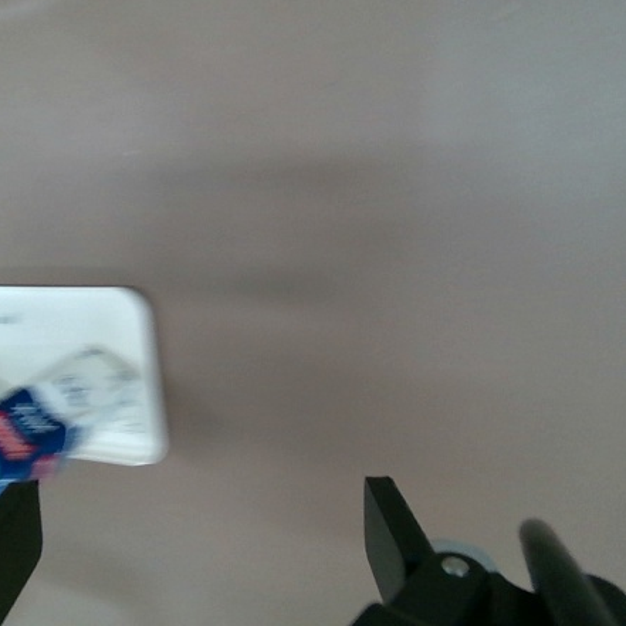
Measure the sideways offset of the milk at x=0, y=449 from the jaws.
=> 19.9 centimeters left
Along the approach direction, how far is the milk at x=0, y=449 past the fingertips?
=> 31.3 centimeters
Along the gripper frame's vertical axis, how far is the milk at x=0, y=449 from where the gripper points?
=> 12.1 centimeters down
